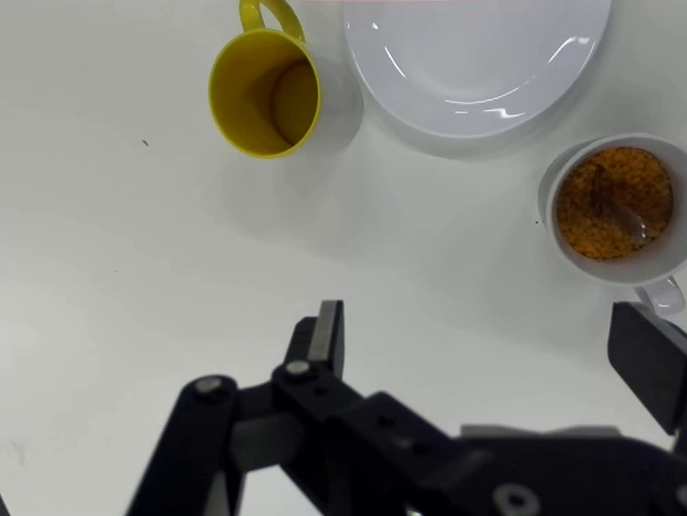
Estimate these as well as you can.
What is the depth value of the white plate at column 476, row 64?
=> 36.5 centimetres.
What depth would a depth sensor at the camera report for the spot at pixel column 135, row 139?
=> 47.4 centimetres.
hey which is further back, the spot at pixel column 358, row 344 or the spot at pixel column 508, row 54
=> The spot at pixel column 358, row 344.
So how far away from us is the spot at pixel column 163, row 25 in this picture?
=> 44.1 centimetres.
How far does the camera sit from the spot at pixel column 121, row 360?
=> 53.5 centimetres.
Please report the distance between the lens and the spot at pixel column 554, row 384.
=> 39.5 centimetres.
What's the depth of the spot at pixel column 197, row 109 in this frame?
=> 44.7 centimetres.
